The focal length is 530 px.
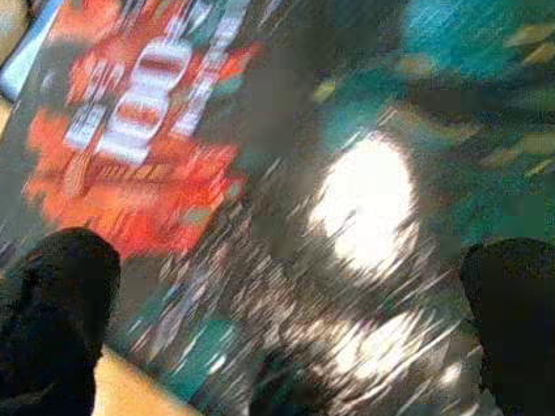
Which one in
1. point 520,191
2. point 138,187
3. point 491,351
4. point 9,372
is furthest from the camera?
point 138,187

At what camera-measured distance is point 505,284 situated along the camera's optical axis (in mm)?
89

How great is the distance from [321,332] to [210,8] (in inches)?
4.75

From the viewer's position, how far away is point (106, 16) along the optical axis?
0.209 meters

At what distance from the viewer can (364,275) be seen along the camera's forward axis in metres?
0.129

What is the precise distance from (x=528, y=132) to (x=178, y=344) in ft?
0.335

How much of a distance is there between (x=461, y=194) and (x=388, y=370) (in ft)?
0.145

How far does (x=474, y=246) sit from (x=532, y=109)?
35 mm

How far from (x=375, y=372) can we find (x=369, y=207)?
0.040 meters

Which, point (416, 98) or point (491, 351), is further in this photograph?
point (416, 98)

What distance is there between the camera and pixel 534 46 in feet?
0.426

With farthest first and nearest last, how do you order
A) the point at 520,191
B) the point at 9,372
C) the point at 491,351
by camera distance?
the point at 520,191
the point at 491,351
the point at 9,372

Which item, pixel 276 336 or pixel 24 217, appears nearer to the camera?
pixel 276 336

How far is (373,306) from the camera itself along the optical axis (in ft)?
0.412

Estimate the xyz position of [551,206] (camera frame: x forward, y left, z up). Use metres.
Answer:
(0.117, -0.059, 0.000)

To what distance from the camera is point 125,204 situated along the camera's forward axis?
17.1 cm

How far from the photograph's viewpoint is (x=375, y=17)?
5.98 inches

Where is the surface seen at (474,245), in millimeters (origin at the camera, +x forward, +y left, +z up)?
(120, -44, -8)

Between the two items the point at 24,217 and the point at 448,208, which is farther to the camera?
the point at 24,217

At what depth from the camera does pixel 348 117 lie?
0.476 feet

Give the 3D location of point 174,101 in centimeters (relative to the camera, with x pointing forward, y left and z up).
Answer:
(17.7, 3.5, 3.6)

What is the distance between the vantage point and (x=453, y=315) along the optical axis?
0.119 m
